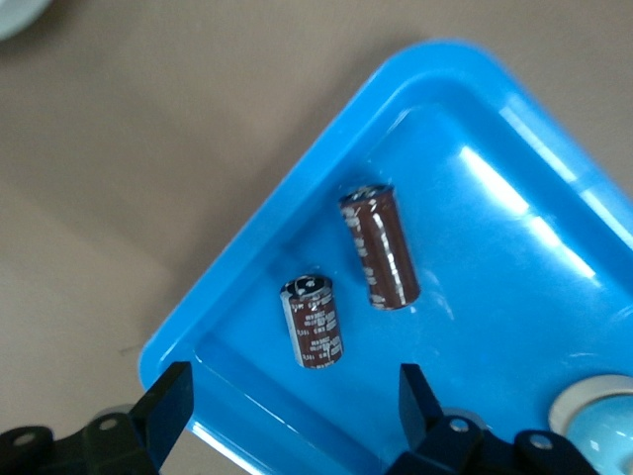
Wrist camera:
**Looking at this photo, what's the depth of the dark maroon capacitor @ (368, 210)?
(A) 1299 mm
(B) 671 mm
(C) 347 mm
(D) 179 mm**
D

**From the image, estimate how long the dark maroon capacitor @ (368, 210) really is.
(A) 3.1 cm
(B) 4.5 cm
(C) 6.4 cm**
C

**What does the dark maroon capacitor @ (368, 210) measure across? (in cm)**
2.4 cm.

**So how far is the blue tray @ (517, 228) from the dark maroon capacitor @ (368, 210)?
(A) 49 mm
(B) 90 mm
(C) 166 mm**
B

